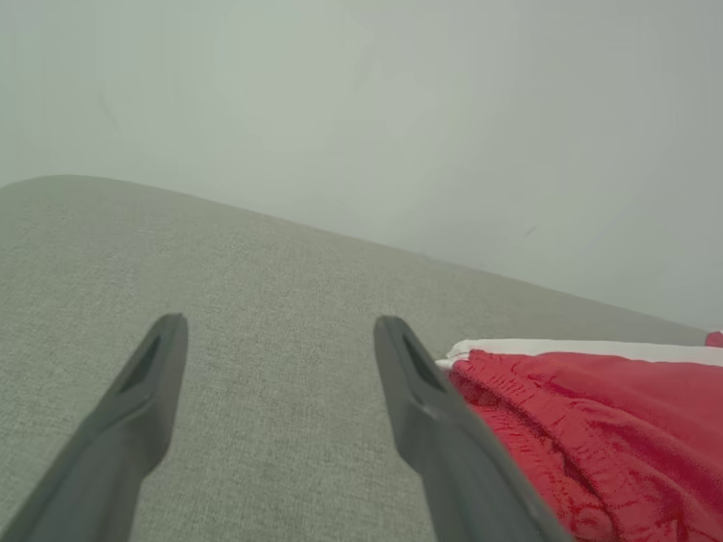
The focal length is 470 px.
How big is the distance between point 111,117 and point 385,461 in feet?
1.85

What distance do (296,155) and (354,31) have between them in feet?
0.51

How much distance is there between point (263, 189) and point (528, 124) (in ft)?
1.06

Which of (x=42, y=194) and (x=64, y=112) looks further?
(x=64, y=112)

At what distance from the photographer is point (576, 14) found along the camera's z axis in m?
0.54

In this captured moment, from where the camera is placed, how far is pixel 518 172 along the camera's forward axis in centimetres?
62.0

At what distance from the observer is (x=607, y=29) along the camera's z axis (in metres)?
0.55

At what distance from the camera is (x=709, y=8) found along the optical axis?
0.55 metres

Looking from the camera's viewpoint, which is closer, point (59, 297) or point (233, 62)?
point (59, 297)

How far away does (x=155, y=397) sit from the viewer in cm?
7.6

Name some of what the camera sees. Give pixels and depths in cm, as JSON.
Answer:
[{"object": "shorts", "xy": [658, 470], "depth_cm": 21.7}]

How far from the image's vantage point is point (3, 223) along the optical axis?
1.041 feet

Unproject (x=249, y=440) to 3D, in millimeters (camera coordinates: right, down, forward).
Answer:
(-51, 79, 213)

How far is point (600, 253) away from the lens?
2.210ft

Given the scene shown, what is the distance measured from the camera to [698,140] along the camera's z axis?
0.61 m

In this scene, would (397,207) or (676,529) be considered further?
(397,207)

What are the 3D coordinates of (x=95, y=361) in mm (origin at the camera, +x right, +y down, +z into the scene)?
(-137, 47, 223)

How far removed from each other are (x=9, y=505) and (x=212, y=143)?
0.51 metres
